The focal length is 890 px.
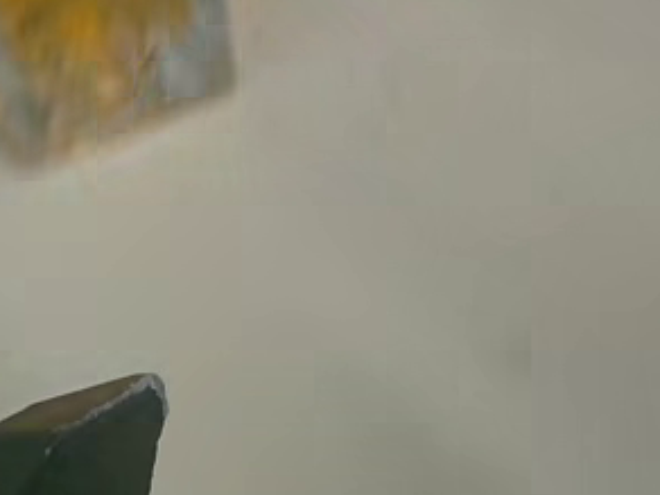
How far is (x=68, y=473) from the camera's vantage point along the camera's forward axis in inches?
2.91

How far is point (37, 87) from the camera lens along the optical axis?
0.196 metres

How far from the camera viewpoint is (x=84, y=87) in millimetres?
202

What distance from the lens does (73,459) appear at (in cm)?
7.5

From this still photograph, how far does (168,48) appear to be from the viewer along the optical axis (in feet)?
0.685

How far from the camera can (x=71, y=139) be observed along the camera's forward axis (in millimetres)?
207

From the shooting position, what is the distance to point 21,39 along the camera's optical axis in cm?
18.8

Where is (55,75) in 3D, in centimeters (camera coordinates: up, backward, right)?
(3.6, -19.7, -5.8)

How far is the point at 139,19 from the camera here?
0.659 feet

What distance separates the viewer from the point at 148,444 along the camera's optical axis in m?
0.096
